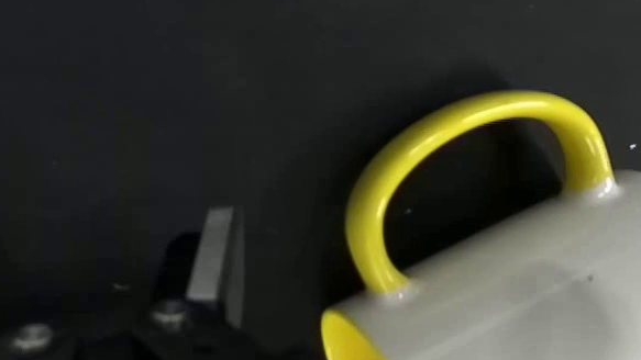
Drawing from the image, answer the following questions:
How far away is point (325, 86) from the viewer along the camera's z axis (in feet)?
0.61

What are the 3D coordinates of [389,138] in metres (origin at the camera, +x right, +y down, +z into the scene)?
(0.019, -0.011, 0.203)

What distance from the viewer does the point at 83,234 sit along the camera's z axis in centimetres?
17.5

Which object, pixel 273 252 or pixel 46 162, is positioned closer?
pixel 46 162

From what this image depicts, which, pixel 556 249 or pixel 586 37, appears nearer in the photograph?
pixel 556 249

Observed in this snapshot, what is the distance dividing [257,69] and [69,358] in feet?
0.29

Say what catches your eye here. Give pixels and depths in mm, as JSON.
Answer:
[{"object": "mug", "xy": [551, 308], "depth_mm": 186}, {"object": "yellow handle", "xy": [374, 214], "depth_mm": 190}]

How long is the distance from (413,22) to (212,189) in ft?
0.21

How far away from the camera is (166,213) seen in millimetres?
182

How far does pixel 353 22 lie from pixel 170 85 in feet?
0.15

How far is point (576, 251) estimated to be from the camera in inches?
7.74

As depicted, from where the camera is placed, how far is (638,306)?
185 millimetres

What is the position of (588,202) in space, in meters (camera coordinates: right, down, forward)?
(0.073, 0.006, 0.208)

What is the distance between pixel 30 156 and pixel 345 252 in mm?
94

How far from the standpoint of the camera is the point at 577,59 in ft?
0.73

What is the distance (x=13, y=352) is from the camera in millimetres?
107

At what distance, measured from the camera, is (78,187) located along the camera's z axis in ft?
0.55

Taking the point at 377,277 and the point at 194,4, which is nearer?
the point at 194,4
